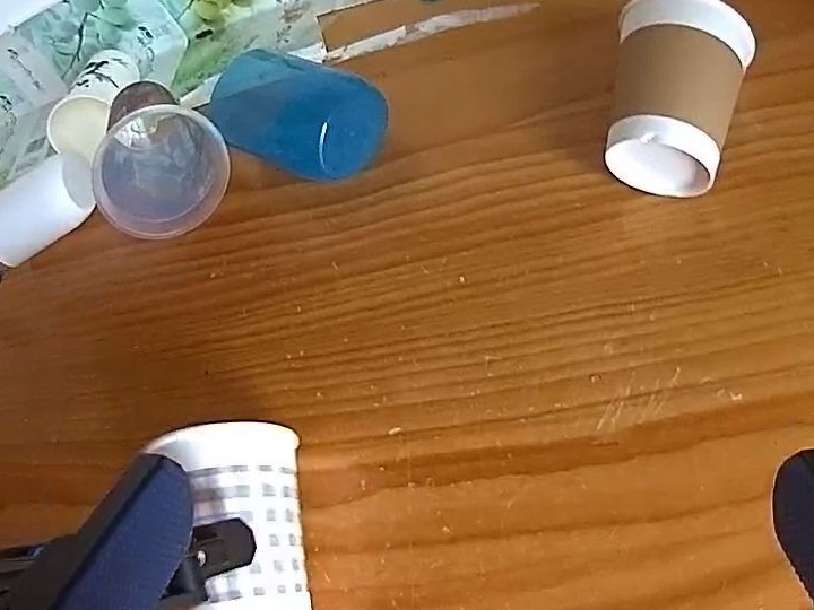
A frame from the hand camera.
Which way in the image should the brown-sleeved cup at column 685, row 46 be dragged so it ends up nearer the blue plastic tumbler, right or left?
left
Scanning the image from right to left, is the brown-sleeved cup at column 685, row 46 passed before the blue plastic tumbler?
yes
Should a planner that only sees the right half of the picture be able to grasp the white cup at column 239, row 464?
no
Stitching this image onto the left end of a panorama, would the white cup at column 239, row 464 sit nearer the stitch line than the far edge?
no
Suppose you tipped the photo onto its side so its top edge faced right. Which of the blue plastic tumbler or the white cup at column 239, row 464 would sit nearer the left edge?
the white cup
